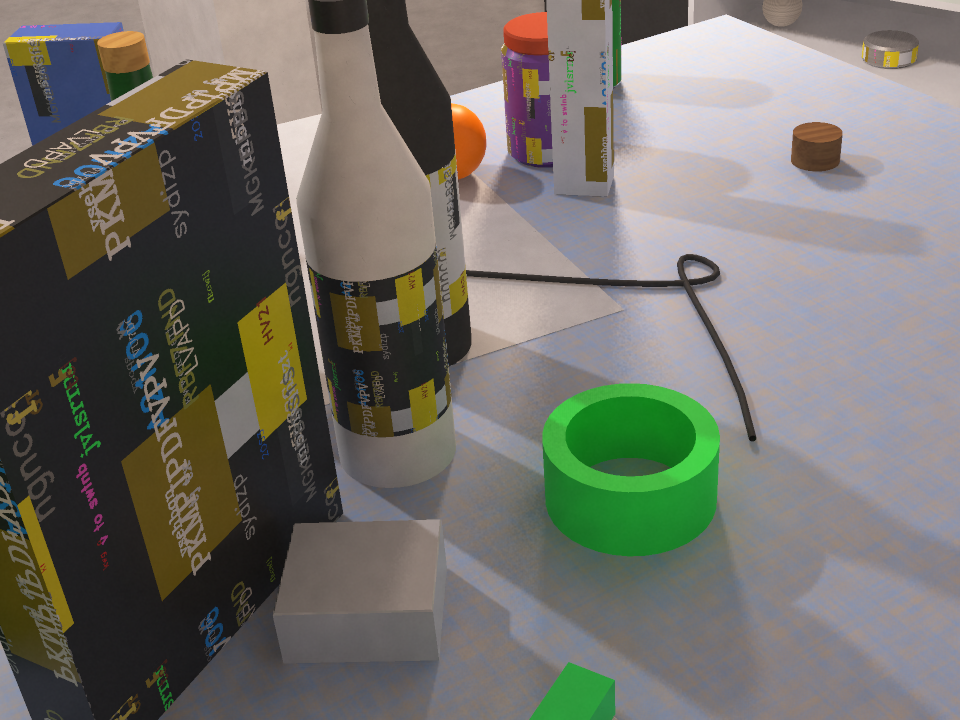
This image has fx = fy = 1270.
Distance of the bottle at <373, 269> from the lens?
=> 27.8 in.
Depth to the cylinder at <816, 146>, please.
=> 43.1 in.
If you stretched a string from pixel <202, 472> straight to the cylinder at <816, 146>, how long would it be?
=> 26.3 in.
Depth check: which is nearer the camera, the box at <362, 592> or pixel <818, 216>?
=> The box at <362, 592>.
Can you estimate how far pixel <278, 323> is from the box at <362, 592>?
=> 5.8 in.
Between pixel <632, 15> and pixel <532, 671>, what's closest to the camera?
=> Pixel <532, 671>.
